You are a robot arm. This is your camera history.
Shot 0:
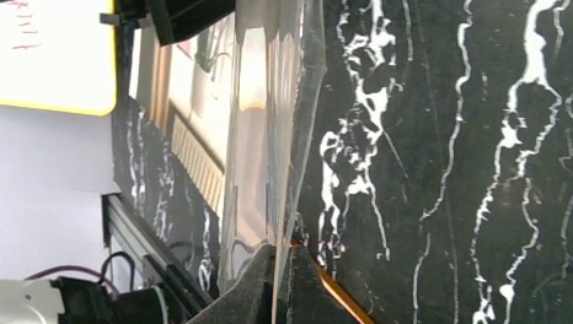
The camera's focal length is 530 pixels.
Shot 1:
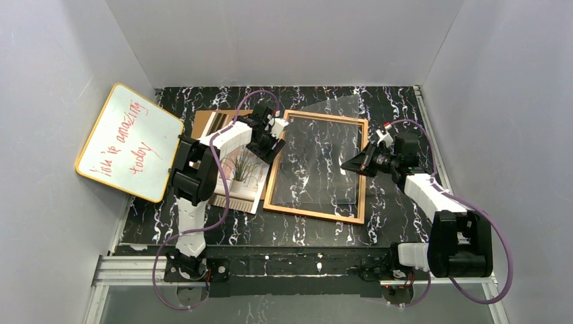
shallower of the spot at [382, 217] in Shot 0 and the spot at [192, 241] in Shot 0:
The spot at [382, 217] in Shot 0
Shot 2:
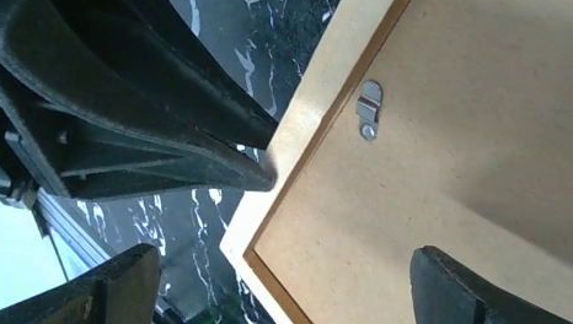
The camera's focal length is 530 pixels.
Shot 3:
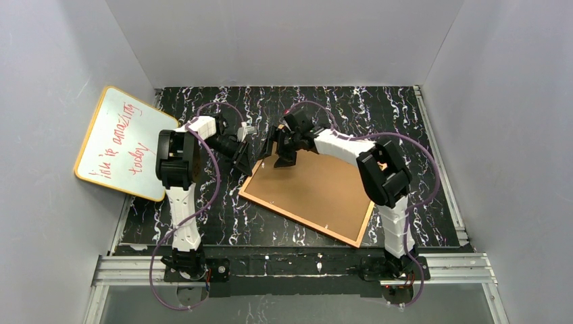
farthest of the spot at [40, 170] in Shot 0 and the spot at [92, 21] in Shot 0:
The spot at [40, 170] in Shot 0
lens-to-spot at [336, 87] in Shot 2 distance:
0.172 meters
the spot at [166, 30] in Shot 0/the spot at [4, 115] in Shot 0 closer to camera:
The spot at [166, 30] in Shot 0
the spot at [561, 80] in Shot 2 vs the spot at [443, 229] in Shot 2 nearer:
The spot at [561, 80] in Shot 2
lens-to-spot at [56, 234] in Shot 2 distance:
0.691 meters
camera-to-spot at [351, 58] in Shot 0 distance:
0.315 meters
